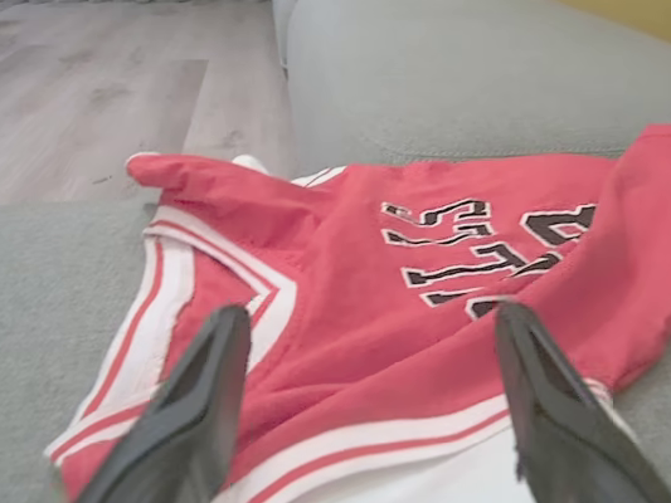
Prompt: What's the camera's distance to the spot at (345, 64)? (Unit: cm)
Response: Roughly 79.6 cm

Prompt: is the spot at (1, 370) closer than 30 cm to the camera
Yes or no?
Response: Yes

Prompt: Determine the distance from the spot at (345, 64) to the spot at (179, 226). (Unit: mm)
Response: Roughly 548 mm

